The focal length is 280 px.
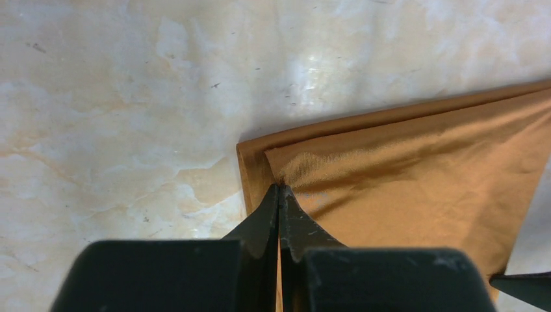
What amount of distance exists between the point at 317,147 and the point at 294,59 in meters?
0.051

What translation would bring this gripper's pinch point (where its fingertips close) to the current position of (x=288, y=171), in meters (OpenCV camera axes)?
(0.005, -0.010, 0.015)

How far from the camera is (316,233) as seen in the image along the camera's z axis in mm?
85

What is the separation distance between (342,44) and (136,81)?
0.107 m

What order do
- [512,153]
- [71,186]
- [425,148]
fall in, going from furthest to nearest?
[512,153] > [425,148] > [71,186]

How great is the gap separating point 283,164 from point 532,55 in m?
0.190

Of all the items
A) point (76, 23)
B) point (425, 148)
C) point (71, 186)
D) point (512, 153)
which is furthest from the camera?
point (512, 153)

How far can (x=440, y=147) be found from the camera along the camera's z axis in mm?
196

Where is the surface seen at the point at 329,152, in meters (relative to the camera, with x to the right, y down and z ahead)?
(0.029, -0.002, 0.168)

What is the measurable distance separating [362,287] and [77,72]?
14.8 centimetres

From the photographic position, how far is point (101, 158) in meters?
0.144

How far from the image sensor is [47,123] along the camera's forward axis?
0.428ft

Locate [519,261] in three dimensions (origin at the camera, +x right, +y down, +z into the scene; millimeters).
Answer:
(268, 118, 311)

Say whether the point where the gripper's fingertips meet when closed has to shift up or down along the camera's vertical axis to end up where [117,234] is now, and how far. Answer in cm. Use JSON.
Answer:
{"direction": "down", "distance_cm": 2.7}

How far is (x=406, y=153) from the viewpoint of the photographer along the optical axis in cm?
18.8

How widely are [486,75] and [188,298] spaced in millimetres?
229

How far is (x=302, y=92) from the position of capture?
0.519 ft

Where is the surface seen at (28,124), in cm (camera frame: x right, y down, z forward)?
(-11.7, -1.5, 12.9)

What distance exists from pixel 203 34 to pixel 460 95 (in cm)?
17.0

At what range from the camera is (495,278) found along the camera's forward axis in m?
0.281

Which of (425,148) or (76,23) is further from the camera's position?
(425,148)

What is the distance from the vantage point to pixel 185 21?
0.421ft

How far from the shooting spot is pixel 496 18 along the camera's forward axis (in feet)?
0.563

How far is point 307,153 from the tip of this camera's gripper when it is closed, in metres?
0.030

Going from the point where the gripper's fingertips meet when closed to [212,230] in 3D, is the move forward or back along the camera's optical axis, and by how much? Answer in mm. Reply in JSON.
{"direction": "forward", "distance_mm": 32}

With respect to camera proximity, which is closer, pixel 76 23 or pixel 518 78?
pixel 76 23

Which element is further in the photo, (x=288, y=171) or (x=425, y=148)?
(x=425, y=148)
